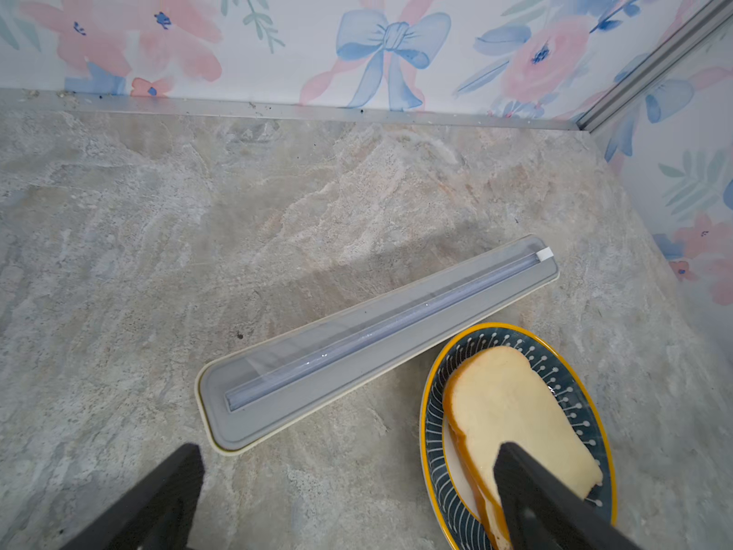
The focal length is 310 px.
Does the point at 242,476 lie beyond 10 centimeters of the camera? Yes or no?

yes

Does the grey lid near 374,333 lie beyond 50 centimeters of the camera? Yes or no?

no

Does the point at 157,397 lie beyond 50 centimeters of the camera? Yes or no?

no

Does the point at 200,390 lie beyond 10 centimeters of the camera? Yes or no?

yes

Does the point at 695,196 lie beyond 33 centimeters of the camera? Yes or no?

yes

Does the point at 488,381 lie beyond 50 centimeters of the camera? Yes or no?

no

